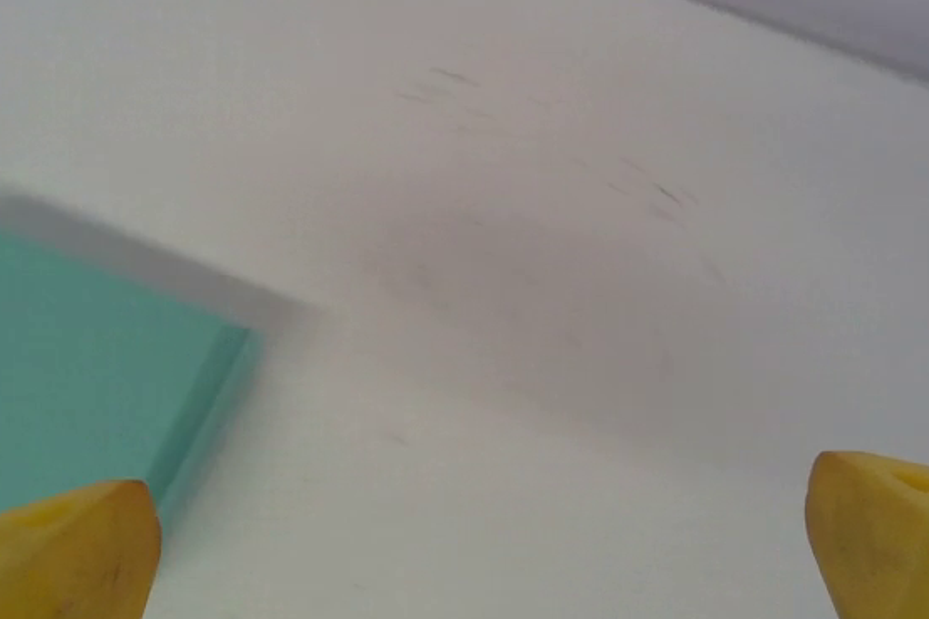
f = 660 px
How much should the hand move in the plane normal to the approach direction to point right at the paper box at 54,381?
17.3 cm to the left and 9.8 cm down
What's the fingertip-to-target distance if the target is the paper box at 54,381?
about 25.0 cm
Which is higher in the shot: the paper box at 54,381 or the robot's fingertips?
the paper box at 54,381
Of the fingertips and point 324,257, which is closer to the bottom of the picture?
the fingertips
